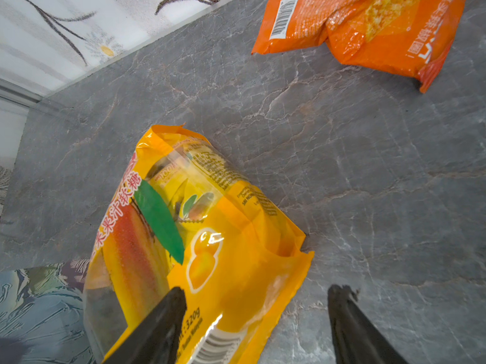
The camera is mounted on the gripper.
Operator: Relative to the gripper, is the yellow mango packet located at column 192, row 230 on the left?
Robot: Yep.
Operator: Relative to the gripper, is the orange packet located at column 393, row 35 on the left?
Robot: Nope.
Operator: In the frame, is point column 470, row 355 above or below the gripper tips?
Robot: Below.
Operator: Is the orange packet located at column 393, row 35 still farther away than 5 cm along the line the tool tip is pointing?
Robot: Yep.
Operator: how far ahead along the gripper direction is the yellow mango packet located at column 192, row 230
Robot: 4.0 cm.
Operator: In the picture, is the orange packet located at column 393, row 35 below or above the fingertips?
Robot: Above.
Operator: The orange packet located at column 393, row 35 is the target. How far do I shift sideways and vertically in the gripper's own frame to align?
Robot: Right: 8.8 cm; up: 10.4 cm.
